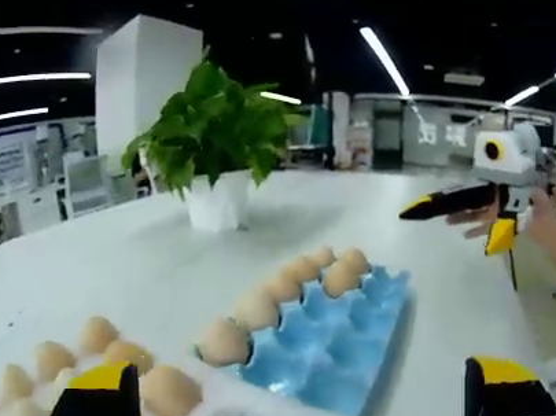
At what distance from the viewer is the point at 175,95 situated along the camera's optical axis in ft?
1.859

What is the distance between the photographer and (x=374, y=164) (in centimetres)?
577.8

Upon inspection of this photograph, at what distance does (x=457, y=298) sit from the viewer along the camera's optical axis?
0.310 metres

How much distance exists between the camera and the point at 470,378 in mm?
72

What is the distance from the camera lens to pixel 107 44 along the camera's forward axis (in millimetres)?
2924

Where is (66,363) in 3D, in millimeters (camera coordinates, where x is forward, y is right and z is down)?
(163, -174, 119)

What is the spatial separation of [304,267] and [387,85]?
575.9 centimetres

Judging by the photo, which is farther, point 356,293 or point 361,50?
point 361,50

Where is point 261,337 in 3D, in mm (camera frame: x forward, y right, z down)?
(223, -15, 106)

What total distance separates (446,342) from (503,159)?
8.34 inches

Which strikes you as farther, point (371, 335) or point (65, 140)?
point (65, 140)

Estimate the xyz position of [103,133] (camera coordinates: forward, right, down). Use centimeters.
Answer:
(321.2, -226.0, -98.9)

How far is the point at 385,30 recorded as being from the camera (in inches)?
136.95

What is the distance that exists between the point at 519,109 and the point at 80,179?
693.2 centimetres

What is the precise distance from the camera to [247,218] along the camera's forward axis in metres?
0.729

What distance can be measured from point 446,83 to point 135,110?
5340mm

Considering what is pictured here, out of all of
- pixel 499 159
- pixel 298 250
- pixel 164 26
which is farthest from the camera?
pixel 164 26

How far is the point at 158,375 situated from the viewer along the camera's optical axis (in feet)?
0.518

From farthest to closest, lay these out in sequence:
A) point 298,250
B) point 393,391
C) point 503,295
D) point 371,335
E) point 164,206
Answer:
point 164,206
point 298,250
point 503,295
point 371,335
point 393,391

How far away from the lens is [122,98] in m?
2.881

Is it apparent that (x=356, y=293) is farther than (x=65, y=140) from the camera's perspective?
No

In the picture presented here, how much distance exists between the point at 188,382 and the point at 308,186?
1.085m

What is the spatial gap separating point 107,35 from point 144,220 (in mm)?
3764
